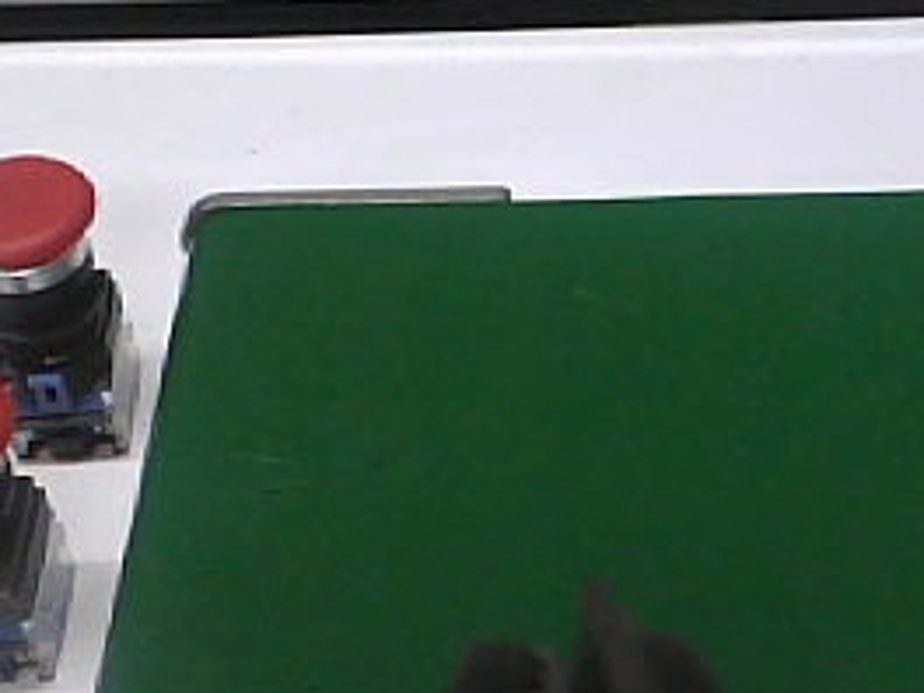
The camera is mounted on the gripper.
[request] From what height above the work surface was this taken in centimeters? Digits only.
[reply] 34.2
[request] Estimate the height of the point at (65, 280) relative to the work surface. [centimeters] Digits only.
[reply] 5.7
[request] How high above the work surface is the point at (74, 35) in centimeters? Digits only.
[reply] 0.0
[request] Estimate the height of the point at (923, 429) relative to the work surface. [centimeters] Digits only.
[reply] 6.8
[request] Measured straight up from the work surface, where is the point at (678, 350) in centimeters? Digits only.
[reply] 6.7
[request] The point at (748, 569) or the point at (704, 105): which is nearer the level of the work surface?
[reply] point at (704, 105)
